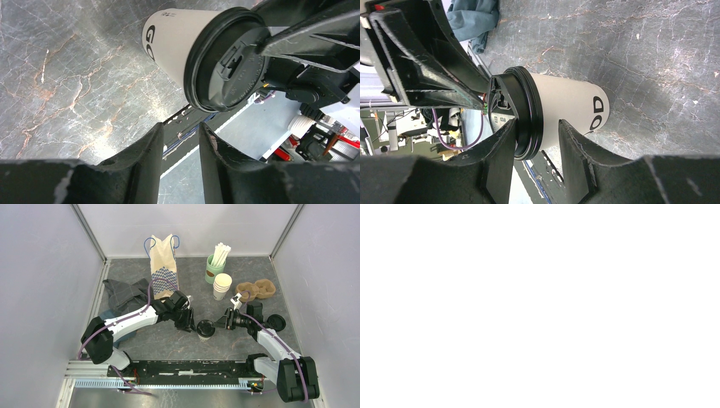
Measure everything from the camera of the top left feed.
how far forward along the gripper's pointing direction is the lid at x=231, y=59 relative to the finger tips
22mm

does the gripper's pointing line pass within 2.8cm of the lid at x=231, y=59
no

